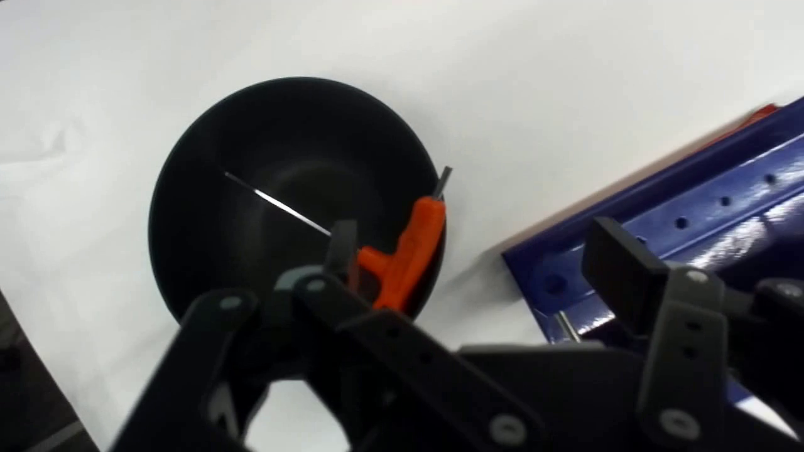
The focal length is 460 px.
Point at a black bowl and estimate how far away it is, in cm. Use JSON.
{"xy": [299, 134], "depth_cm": 31.2}
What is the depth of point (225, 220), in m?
0.315
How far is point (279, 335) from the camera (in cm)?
10.2
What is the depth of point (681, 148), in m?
0.302
